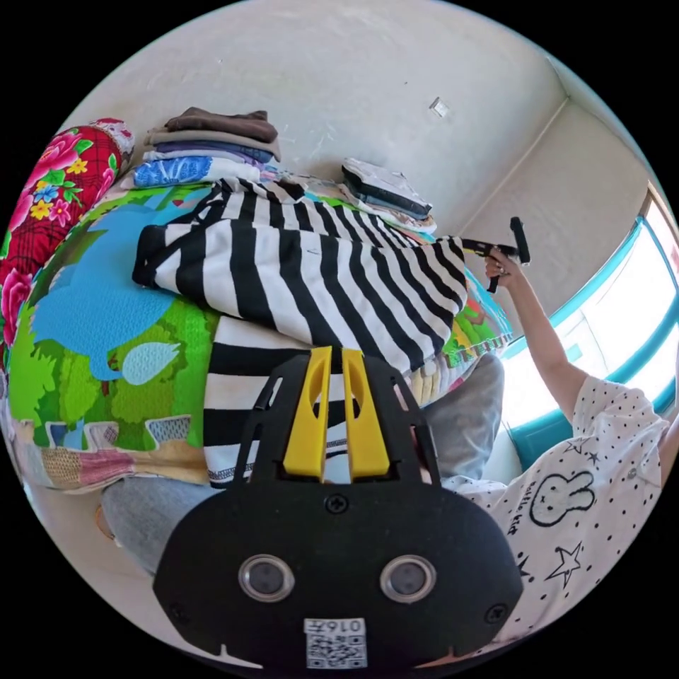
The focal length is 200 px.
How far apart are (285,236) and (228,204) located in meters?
0.268

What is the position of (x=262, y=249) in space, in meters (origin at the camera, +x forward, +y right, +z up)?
(0.268, -0.122, 0.146)

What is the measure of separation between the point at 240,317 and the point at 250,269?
2.97 inches

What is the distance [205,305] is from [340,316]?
0.192 metres

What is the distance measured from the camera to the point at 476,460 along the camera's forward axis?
0.424m

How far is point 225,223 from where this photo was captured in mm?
235

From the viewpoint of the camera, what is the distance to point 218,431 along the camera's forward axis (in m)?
0.160

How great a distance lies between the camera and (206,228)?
0.219 meters

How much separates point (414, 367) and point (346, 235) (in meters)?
0.388

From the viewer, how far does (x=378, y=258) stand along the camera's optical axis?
416mm

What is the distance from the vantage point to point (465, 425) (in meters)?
0.464

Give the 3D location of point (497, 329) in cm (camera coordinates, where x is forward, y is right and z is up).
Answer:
(61.7, 58.6, 5.8)

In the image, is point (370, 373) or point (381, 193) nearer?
point (370, 373)

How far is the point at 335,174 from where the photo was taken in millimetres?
855

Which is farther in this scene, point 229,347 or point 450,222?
point 450,222

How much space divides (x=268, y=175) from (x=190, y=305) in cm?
84.8

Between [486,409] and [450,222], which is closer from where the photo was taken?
[486,409]

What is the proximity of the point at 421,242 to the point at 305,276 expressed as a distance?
74.9 centimetres

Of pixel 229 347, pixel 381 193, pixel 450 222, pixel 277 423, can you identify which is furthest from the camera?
pixel 450 222

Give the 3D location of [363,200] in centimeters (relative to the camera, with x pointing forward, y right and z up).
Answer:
(71.2, 9.1, 61.2)

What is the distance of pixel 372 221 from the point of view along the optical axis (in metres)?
0.657

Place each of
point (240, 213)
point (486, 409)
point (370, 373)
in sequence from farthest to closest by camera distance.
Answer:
point (486, 409) → point (240, 213) → point (370, 373)

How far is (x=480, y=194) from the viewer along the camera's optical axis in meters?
1.226
